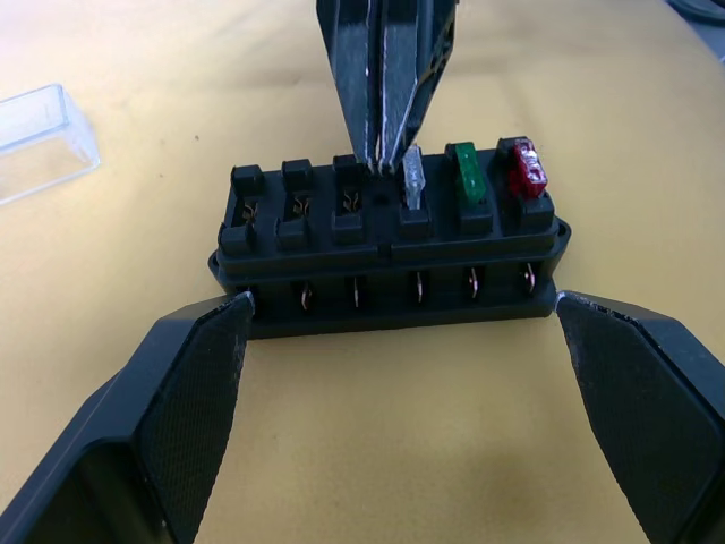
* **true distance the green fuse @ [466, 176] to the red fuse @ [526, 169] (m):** 0.015
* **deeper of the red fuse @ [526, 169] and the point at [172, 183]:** point at [172, 183]
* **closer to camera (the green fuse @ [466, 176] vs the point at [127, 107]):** green fuse @ [466, 176]
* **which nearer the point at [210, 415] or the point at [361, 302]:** point at [210, 415]
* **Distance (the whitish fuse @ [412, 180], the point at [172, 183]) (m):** 0.102
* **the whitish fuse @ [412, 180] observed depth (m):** 0.117
